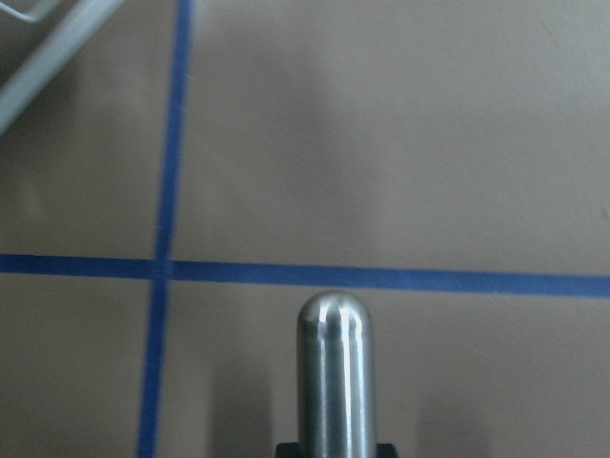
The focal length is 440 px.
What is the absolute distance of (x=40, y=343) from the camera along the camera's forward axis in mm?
227

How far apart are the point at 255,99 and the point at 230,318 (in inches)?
4.32

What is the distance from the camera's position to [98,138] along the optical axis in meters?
0.23

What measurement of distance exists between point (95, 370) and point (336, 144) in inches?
6.47

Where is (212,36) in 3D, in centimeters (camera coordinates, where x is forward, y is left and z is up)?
(23.2, 4.9, 10.2)

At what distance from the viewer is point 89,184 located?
23.2 cm

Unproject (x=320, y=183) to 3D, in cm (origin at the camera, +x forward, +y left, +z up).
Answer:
(21.6, -0.7, 2.3)

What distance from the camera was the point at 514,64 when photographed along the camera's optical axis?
0.686ft

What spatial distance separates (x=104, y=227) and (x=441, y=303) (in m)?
0.17

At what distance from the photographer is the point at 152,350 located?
219mm

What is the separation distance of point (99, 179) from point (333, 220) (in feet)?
0.41

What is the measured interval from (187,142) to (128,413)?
0.14 m

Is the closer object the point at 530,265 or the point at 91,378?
the point at 530,265

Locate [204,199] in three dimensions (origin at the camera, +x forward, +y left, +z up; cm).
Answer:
(22.3, 5.1, 1.6)

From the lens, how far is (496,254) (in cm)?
20.1

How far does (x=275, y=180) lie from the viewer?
219mm

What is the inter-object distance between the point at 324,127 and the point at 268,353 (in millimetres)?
113

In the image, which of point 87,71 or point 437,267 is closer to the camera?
point 437,267

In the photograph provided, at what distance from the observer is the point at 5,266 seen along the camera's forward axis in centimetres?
23.5

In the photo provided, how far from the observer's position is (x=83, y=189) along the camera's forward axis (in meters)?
0.23
